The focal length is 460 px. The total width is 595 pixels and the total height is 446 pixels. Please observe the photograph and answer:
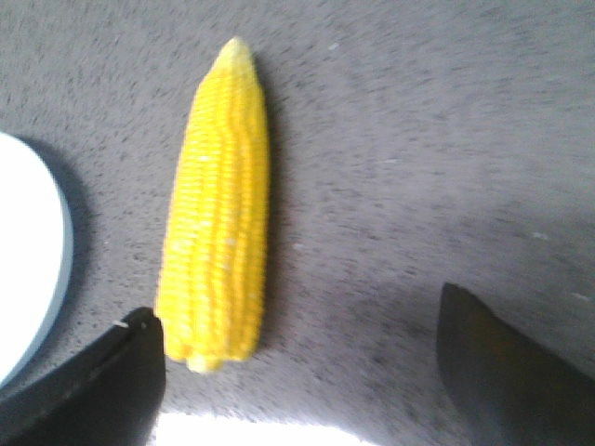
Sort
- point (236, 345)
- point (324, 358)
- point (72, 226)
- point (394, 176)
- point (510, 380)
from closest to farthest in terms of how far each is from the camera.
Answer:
point (510, 380), point (236, 345), point (324, 358), point (394, 176), point (72, 226)

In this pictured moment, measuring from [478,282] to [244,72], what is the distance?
167 mm

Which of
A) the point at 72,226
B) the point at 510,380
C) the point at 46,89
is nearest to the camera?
the point at 510,380

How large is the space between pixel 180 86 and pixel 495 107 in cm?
19.5

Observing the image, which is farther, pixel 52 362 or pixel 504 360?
pixel 52 362

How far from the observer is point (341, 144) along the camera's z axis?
0.870ft

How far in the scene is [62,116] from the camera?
1.050 feet

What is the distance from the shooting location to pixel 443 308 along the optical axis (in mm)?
223

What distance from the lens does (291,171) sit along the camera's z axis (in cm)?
26.7

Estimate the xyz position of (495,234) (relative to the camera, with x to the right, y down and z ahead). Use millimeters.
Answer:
(100, 11, 231)

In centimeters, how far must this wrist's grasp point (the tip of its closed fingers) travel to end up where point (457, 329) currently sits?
3.6

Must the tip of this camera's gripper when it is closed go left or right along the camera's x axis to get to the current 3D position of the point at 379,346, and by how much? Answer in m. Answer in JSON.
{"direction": "right", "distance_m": 0.039}

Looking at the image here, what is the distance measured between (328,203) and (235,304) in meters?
0.08

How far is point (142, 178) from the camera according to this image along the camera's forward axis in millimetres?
290

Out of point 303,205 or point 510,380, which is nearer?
point 510,380

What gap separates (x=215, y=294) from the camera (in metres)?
0.21

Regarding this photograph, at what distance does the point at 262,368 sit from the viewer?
9.33 inches

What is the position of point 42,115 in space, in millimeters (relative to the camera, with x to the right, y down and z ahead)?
(-177, -68, 324)

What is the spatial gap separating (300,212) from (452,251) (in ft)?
0.27

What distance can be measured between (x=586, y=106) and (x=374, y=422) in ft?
0.63

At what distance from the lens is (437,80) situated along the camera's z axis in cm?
26.4

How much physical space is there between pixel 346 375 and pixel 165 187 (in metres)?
0.15

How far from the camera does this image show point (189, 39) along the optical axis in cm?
31.6

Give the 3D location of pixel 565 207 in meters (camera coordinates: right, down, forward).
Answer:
(0.133, -0.002, 0.227)

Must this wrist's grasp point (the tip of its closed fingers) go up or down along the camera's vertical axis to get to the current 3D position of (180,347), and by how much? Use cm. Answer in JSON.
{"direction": "down", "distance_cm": 2.9}

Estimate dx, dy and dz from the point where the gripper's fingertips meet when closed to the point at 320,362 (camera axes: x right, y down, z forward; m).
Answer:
(0.010, 0.044, 0.115)

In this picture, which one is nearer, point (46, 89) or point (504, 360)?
point (504, 360)
